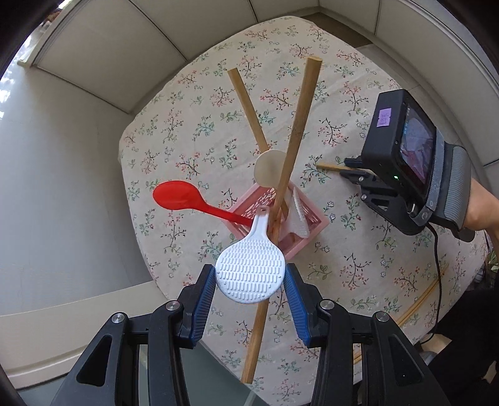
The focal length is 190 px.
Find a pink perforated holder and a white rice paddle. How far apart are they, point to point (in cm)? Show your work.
Pink perforated holder: pixel (257, 196), depth ≈ 19.7 cm
White rice paddle: pixel (250, 268), depth ≈ 12.2 cm
Offset in the image plane ≈ 5.5 cm
Depth offset = 19.7 − 12.2 = 7.5 cm
Straight-line distance = √(offset in the image plane² + depth offset²) = √(5.5² + 7.5²) = 9.3 cm
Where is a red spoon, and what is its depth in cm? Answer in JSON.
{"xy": [172, 195], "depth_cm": 13.0}
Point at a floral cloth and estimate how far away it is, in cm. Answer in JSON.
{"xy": [193, 134], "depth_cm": 33.2}
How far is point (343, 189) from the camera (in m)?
0.260
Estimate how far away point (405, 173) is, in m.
0.102
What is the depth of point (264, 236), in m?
0.141
